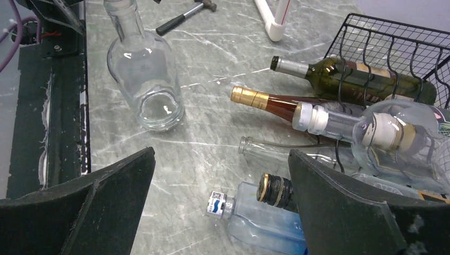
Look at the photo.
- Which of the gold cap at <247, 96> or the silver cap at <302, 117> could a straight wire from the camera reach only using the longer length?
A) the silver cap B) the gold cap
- B)
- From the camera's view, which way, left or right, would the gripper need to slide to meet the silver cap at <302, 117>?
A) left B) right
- B)
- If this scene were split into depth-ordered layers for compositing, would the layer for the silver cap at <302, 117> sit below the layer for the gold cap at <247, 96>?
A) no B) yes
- A)
